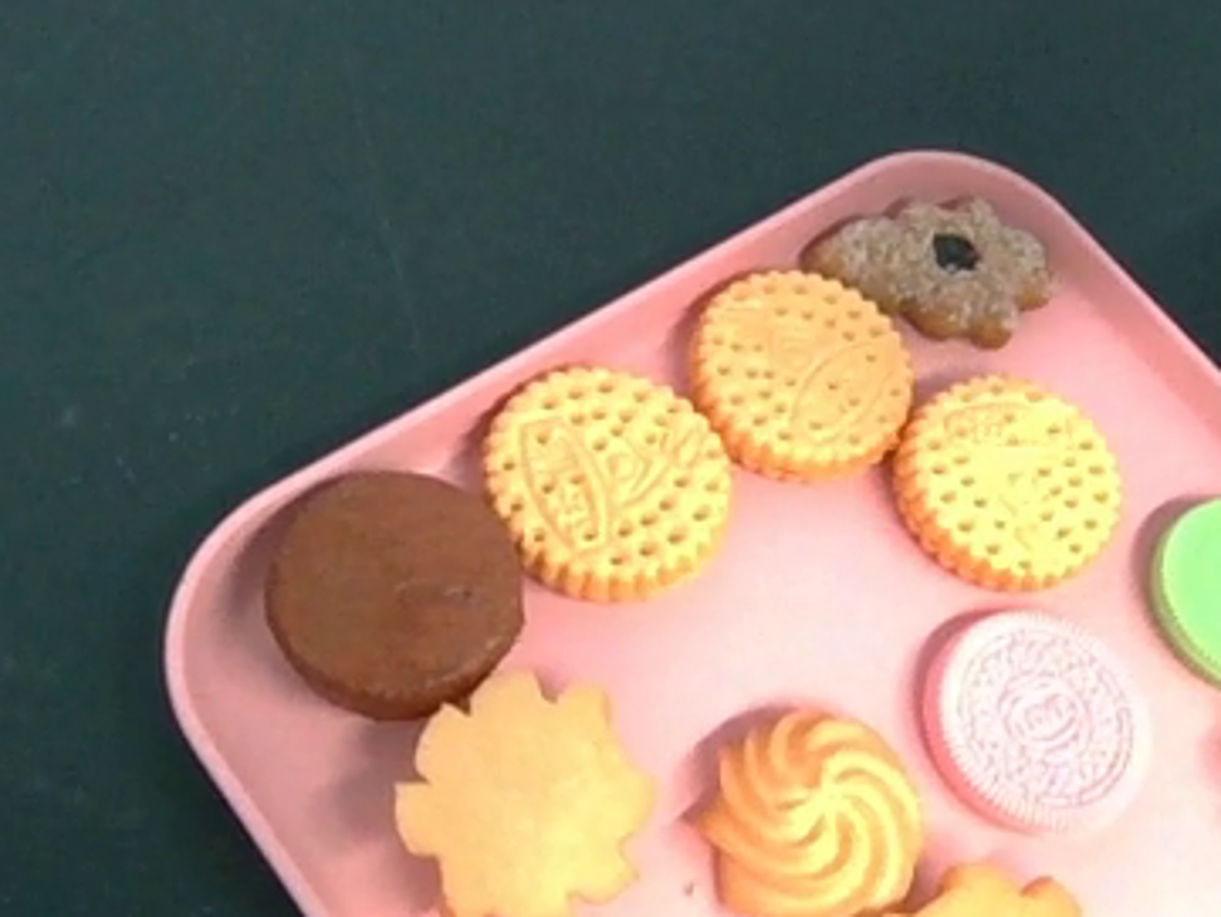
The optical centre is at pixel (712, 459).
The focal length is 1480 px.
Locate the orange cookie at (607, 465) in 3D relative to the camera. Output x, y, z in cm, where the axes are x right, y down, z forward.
(-2.0, 0.1, 28.0)

